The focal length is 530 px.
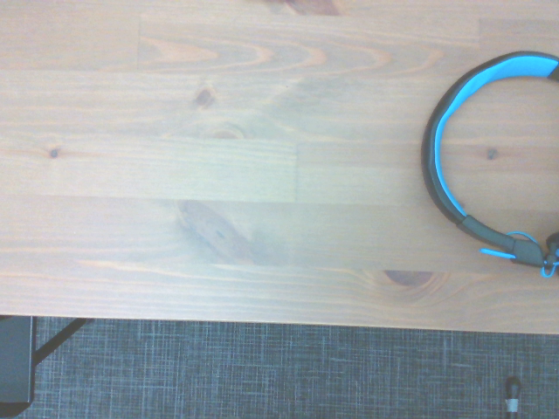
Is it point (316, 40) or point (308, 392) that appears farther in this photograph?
point (308, 392)

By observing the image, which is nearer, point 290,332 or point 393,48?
point 393,48

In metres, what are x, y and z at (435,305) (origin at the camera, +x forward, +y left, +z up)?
(0.372, -0.108, -0.070)

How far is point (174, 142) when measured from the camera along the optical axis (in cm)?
38.2

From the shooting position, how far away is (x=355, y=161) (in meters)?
0.378

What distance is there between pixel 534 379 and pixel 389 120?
921 millimetres

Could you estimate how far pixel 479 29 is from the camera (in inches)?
14.97

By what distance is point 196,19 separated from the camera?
38.8 centimetres

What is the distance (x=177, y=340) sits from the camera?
43.86 inches

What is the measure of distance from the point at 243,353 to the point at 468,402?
467 mm

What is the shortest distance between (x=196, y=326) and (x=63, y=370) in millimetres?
294

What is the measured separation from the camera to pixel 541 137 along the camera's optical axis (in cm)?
37.6

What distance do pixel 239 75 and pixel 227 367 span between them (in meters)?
0.844

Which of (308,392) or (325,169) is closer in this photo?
(325,169)

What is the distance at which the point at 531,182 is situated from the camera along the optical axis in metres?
0.374

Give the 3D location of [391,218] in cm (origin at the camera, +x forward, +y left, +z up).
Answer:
(37.5, -7.9, -1.0)

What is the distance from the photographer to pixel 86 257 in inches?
15.00

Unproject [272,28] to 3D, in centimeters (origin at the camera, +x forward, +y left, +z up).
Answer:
(38.5, 0.6, 12.8)

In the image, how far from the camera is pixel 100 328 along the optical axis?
3.686 feet

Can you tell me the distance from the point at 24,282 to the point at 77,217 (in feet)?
0.194

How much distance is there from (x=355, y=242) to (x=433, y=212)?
2.32 inches
